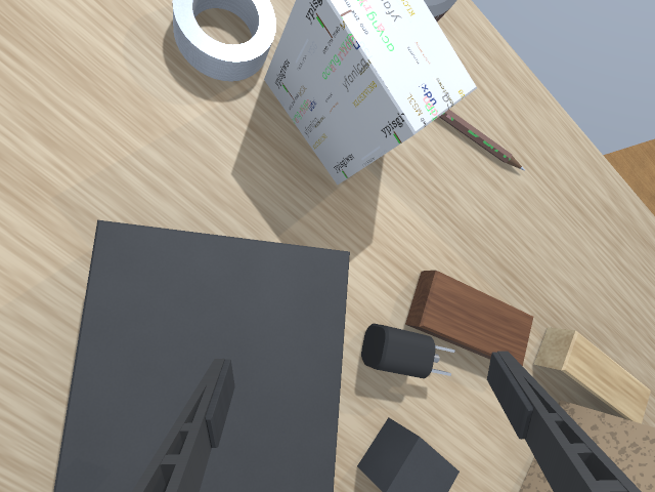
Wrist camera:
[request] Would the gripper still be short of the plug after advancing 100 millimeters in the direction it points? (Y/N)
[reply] N.
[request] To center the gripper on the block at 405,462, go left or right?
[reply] Right.
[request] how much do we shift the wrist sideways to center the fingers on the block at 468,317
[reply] 73 millimeters right.
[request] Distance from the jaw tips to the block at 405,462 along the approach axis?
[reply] 34 millimeters.
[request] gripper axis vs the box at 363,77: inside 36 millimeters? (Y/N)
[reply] N.
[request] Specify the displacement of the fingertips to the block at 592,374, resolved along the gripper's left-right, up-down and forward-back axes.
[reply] 161 millimeters right, 92 millimeters down and 97 millimeters forward.
